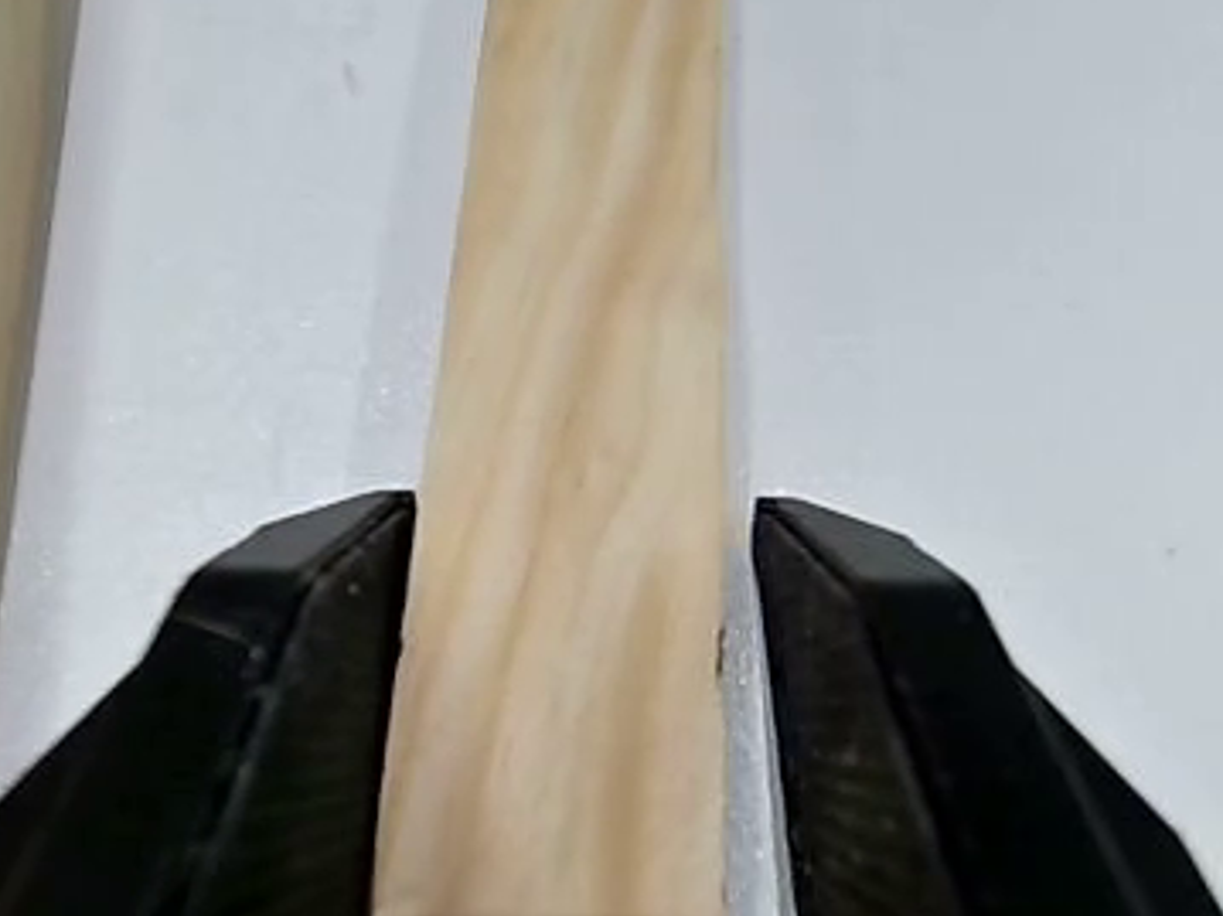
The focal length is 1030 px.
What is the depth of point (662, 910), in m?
0.075
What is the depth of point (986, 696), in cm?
6.6
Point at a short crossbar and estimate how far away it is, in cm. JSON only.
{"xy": [574, 423], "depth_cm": 9.2}
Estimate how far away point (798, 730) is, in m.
0.085
